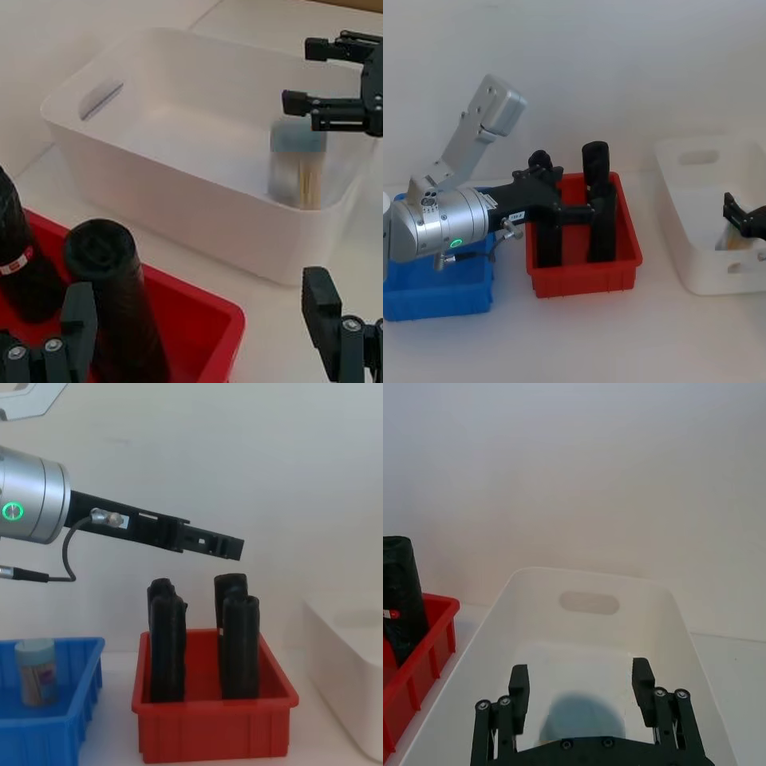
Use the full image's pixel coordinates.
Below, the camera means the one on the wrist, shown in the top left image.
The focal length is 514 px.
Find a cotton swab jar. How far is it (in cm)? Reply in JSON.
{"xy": [297, 170], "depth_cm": 44.5}
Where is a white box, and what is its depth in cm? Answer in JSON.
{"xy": [150, 160], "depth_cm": 42.1}
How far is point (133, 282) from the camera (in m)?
0.299
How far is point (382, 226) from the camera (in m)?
0.493
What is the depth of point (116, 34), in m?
0.681
